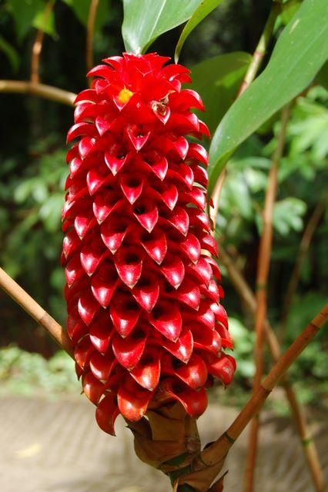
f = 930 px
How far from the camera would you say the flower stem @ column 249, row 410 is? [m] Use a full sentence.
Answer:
The camera is separated from the flower stem @ column 249, row 410 by 0.520 m.
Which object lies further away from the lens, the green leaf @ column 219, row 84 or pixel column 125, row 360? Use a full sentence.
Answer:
Between the green leaf @ column 219, row 84 and pixel column 125, row 360, the greater distance from the camera belongs to the green leaf @ column 219, row 84.
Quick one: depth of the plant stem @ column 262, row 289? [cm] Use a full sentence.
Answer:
In this image, the depth of the plant stem @ column 262, row 289 is roughly 94.7 cm.
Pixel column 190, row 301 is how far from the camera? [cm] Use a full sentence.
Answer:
Along the camera's viewing axis, pixel column 190, row 301 is 51.0 cm out.
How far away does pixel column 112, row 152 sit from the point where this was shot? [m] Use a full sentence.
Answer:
Measured from the camera, pixel column 112, row 152 is 0.517 m away.
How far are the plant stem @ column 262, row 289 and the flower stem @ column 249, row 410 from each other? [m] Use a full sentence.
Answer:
The direct distance between the plant stem @ column 262, row 289 and the flower stem @ column 249, row 410 works out to 0.433 m.
